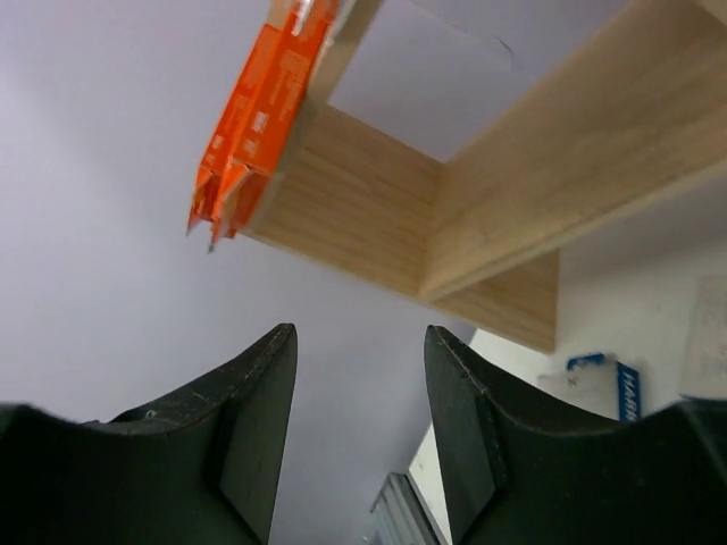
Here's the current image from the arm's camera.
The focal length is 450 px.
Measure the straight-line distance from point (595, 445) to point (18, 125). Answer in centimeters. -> 73.7
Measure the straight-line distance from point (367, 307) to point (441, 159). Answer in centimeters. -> 26.9
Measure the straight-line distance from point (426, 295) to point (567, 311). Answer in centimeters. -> 21.9
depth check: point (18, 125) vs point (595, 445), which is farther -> point (18, 125)
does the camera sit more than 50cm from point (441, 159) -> yes
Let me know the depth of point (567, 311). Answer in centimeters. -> 59.2
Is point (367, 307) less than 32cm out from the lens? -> no
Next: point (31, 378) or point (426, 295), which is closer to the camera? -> point (426, 295)
